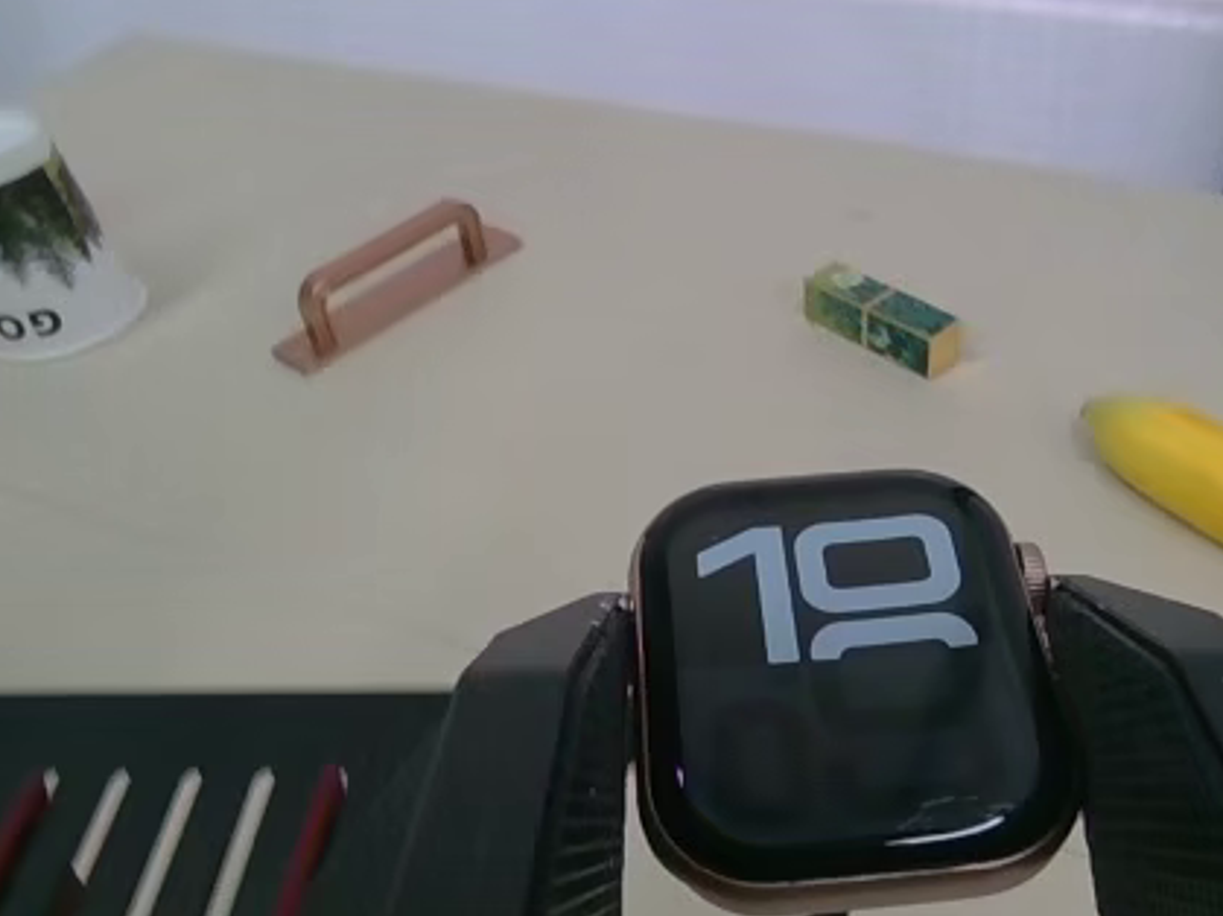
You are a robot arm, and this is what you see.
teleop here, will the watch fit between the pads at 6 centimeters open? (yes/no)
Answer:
Yes
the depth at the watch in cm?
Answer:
Approx. 9.1 centimeters
